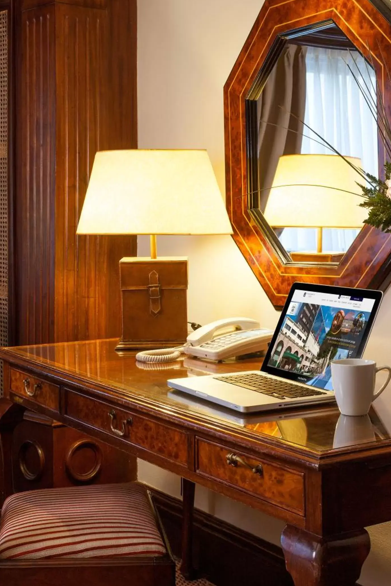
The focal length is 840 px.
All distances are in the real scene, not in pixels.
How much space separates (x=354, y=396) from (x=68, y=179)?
6.07ft

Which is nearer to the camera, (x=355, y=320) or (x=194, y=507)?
(x=355, y=320)

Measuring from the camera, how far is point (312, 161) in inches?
98.8

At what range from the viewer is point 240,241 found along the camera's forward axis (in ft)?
9.30

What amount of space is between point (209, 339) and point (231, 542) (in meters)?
0.86

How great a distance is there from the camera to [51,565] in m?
1.96

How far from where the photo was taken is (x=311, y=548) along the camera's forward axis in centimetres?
151

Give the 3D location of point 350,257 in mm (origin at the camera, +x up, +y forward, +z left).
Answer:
(102, 2402, -448)

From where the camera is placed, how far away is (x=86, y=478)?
324 centimetres

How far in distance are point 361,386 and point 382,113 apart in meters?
0.91

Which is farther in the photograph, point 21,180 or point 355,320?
point 21,180

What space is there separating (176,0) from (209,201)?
0.97 meters

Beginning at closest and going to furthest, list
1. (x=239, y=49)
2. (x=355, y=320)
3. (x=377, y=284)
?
(x=355, y=320), (x=377, y=284), (x=239, y=49)

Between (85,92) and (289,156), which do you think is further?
(85,92)

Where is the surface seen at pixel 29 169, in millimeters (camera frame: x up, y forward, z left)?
(494, 3322, 660)

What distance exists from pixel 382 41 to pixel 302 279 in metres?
0.74

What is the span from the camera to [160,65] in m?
3.26

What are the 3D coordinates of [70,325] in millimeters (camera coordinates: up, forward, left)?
(-127, 3288, 489)

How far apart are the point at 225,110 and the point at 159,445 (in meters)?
1.38

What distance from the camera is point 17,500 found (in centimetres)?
225

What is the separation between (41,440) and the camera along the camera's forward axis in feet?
10.4

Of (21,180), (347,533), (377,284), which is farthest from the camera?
(21,180)

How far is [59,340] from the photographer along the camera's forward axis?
10.7 ft
